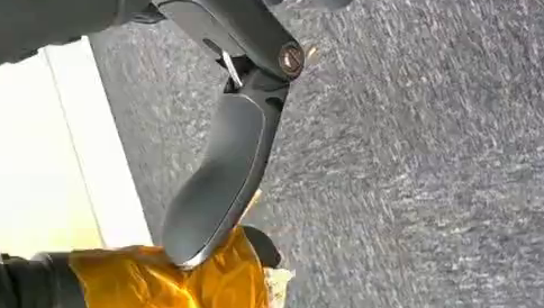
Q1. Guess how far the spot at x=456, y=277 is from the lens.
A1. 48.3 cm

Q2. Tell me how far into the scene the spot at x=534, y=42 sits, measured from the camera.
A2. 39.2 cm

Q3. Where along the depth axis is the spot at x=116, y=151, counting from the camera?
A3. 87.9 cm

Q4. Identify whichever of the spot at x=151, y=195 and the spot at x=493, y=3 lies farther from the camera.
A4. The spot at x=151, y=195

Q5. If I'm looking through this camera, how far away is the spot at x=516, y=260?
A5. 44.2 cm

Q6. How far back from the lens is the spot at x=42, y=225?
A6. 79.8 cm

